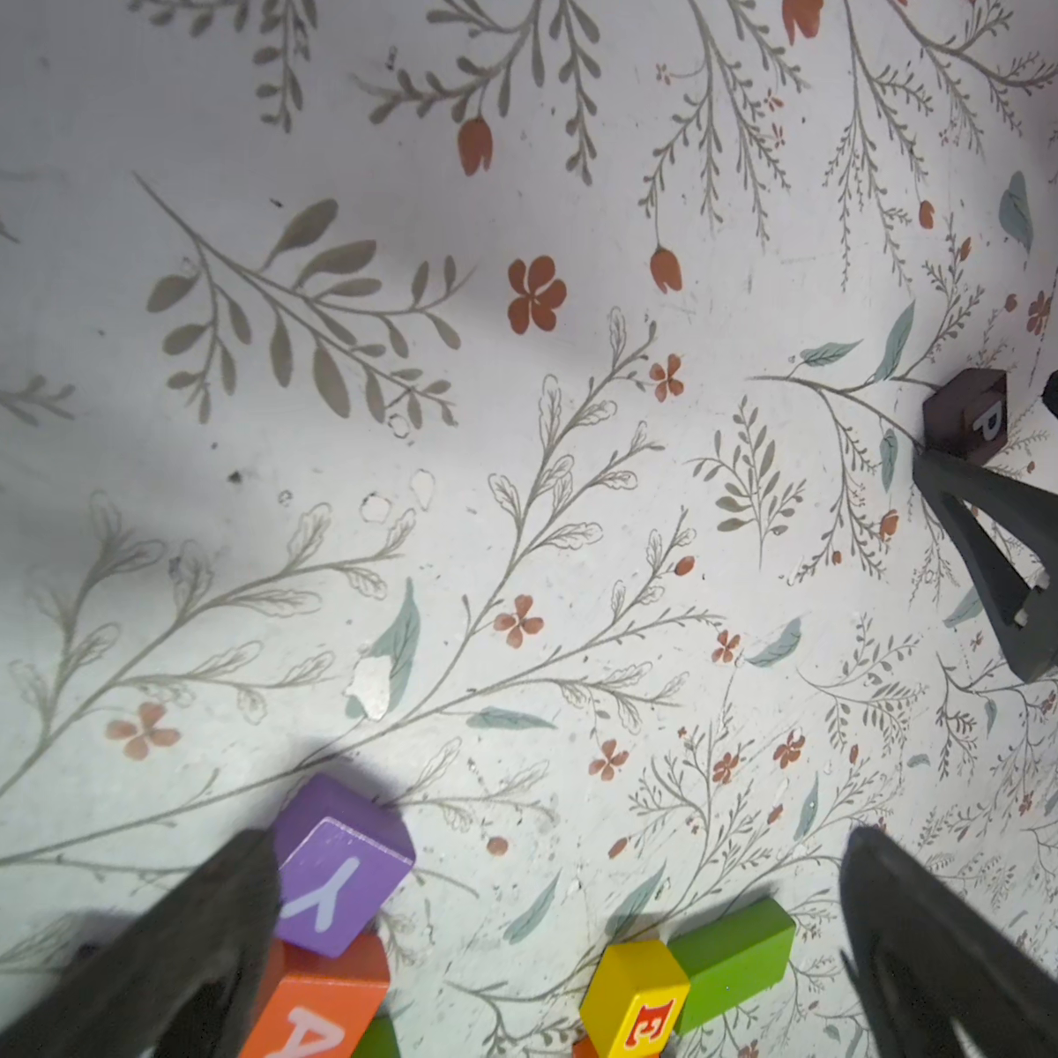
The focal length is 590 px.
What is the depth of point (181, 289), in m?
0.110
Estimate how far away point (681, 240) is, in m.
0.157
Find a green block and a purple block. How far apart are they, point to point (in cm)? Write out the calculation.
Green block: pixel (735, 953), depth: about 23.5 cm
Purple block: pixel (342, 843), depth: about 13.7 cm
Offset across the image: about 14.9 cm
Depth offset = 23.5 - 13.7 = 9.8 cm
Distance = sqrt(offset across the image^2 + depth offset^2) = sqrt(14.9^2 + 9.8^2) = 17.8 cm
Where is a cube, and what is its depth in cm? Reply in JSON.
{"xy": [964, 413], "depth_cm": 22.1}
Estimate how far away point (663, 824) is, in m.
0.216
